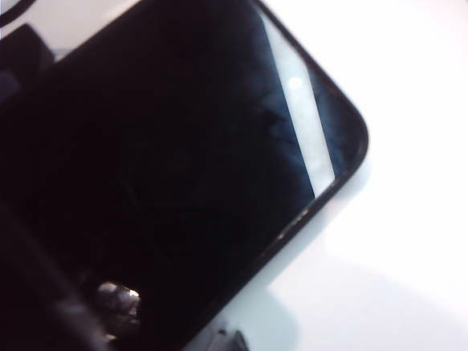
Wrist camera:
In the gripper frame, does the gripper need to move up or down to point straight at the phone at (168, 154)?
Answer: Up.
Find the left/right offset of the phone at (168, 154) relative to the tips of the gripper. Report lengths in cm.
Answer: Left: 2.4 cm.
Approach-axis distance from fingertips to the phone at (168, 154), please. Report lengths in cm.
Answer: Approximately 5.0 cm.
